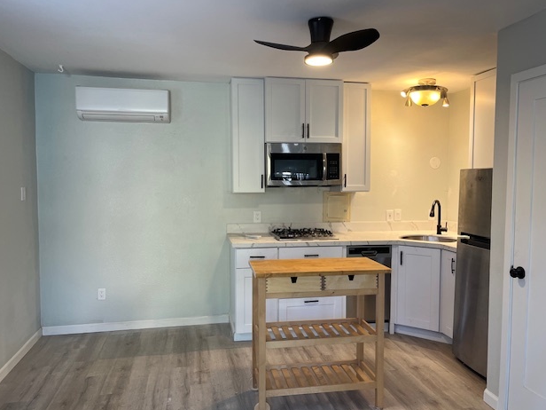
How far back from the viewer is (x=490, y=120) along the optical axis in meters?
3.14

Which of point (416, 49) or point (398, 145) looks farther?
point (398, 145)

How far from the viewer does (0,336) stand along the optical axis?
2930 millimetres

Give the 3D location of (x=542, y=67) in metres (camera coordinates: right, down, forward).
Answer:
(1.49, -0.76, 2.23)

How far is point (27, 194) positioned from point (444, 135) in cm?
418

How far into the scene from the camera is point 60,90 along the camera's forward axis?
3.68 m

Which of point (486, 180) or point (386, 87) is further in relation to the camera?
point (386, 87)

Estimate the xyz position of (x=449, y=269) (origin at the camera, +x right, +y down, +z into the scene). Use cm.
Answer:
(151, 55, 345)

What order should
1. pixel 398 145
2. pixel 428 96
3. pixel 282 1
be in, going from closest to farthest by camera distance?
pixel 282 1 < pixel 428 96 < pixel 398 145

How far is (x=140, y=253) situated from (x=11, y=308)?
3.72 ft

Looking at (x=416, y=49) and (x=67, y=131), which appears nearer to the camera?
(x=416, y=49)

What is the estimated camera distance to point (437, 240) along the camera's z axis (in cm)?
405

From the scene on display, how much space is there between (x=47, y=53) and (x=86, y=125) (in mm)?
788

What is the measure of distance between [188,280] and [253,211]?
0.95 m

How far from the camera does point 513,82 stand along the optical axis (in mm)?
2434

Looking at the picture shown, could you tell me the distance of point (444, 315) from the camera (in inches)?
140

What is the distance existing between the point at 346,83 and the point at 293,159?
909 mm

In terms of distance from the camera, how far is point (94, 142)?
3.77 meters

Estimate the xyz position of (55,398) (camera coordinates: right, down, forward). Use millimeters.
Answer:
(-1450, 1284, 2692)

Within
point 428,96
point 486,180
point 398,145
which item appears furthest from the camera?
point 398,145

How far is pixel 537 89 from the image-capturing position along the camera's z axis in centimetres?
228

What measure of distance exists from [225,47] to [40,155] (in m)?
2.06

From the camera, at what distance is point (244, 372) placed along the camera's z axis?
304 cm
